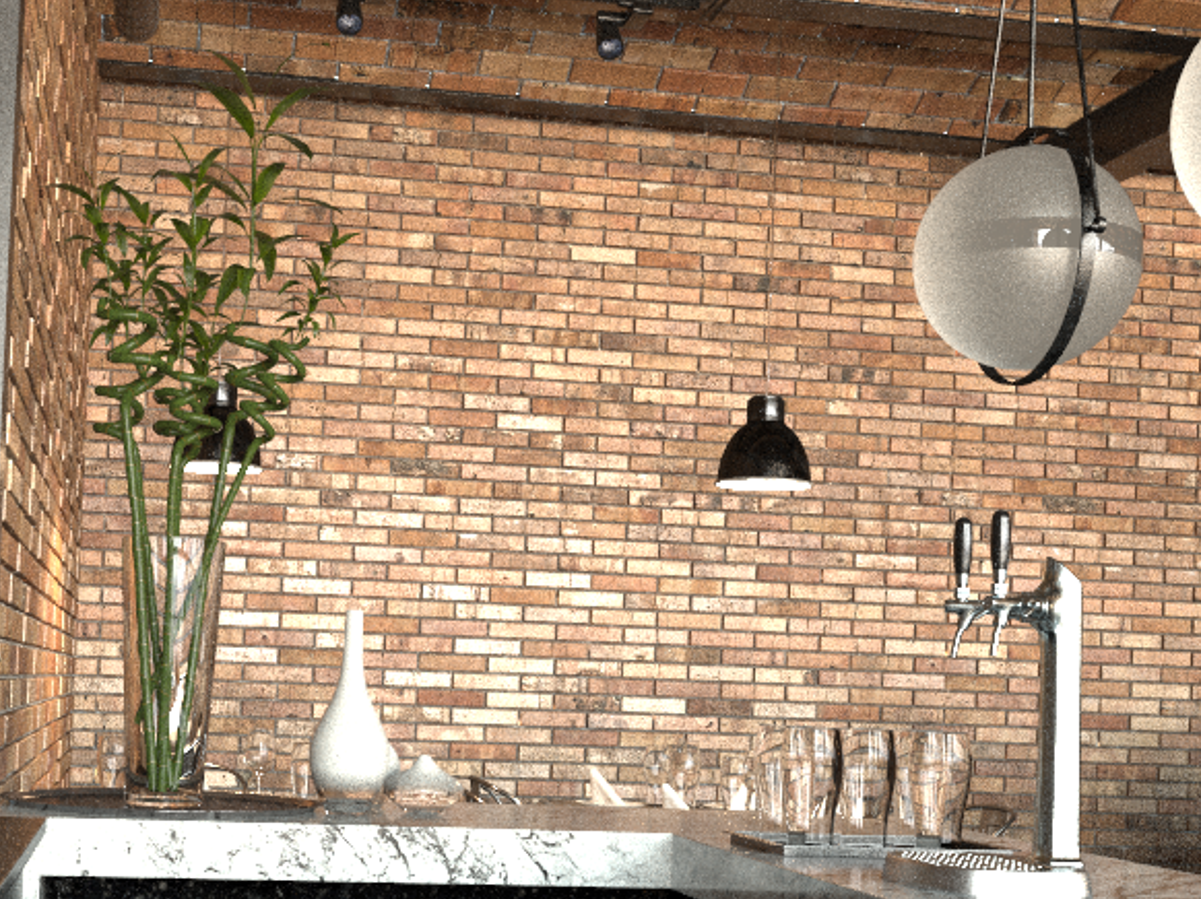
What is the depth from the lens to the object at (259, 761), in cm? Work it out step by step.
Edge pixels: (258, 729), (256, 794)
Physical size across the view ~ 19.8 cm
Apparent size = sqrt((258 - 256)**2 + (794 - 729)**2) = 65 px
Focal length ~ 1830 px
Distance from the camera = focal length * physical size / apparent size = 1830 * 19.8 / 65 = 557.4 cm
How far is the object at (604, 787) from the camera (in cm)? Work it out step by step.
Edge pixels: (589, 766), (638, 806)
Physical size across the view ~ 21.2 cm
Apparent size = sqrt((638 - 589)**2 + (806 - 766)**2) = 63 px
Distance from the camera = focal length * physical size / apparent size = 1830 * 21.2 / 63 = 615.8 cm
